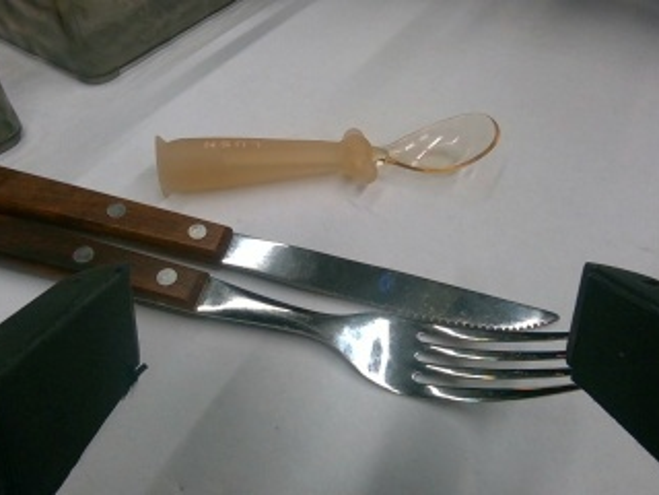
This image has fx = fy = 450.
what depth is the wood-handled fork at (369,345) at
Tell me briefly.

The camera sees the wood-handled fork at (369,345) at a depth of 5.1 in.

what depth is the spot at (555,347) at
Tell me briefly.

The camera sees the spot at (555,347) at a depth of 5.5 in.

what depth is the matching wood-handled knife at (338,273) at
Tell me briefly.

The camera sees the matching wood-handled knife at (338,273) at a depth of 5.6 in.

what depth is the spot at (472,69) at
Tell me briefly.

The camera sees the spot at (472,69) at a depth of 9.2 in.

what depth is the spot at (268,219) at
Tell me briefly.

The camera sees the spot at (268,219) at a depth of 6.2 in.

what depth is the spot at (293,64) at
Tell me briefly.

The camera sees the spot at (293,64) at a depth of 8.6 in.

